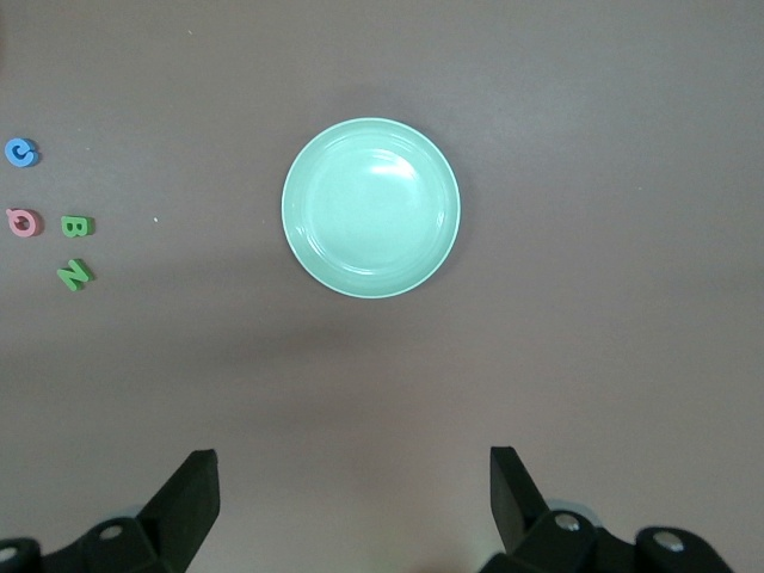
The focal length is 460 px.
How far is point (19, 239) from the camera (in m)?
0.561
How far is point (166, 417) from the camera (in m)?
0.606
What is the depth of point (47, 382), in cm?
60.2
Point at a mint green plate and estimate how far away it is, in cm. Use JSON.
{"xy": [370, 202], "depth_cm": 52.9}
